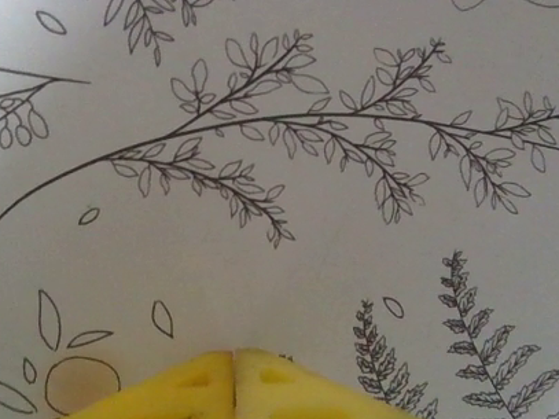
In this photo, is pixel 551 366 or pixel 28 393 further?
pixel 551 366

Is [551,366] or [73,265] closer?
[73,265]

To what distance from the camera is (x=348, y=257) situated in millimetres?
101

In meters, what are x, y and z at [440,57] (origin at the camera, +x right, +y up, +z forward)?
(0.030, 0.029, 0.103)

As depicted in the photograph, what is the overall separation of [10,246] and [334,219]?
2.26 inches

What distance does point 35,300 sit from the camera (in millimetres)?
89

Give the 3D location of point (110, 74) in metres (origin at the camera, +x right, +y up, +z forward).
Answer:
(-0.029, 0.023, 0.089)

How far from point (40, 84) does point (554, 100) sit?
0.10m

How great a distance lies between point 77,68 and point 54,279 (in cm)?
3.7

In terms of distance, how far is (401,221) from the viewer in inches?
4.06

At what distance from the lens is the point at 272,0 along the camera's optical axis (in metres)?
0.10

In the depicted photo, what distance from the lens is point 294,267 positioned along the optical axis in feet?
0.33

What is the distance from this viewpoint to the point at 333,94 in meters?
0.10

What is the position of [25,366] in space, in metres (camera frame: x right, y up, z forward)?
(-0.044, -0.027, 0.089)

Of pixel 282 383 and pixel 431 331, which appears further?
pixel 431 331

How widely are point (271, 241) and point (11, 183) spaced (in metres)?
0.05

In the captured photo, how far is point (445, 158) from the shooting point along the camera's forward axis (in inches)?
4.12

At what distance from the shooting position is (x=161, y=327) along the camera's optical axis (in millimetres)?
94

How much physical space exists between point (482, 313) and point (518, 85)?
45 mm

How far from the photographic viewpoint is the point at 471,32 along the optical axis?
10.4cm

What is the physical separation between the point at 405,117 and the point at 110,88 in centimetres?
5.4
